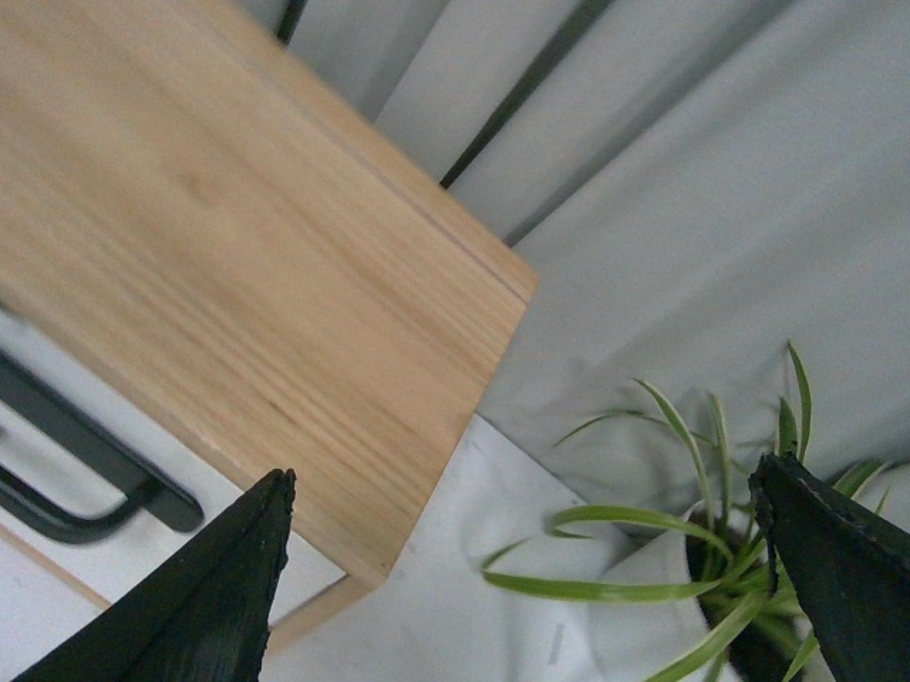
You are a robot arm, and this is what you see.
**Question:** Horizontal alignment with the potted plant seen at (731, 618) requires moving which way, left or right?
**Answer:** right

**Question:** my fingertips and the leafy plant seen at (731, 588): how far apart? (in m) Just the number.
**Answer:** 0.423

**Question:** Along the direction of approach, how far does the potted plant seen at (731, 618) lie ahead of the tips? (in m) Just the number.
**Answer:** 0.166

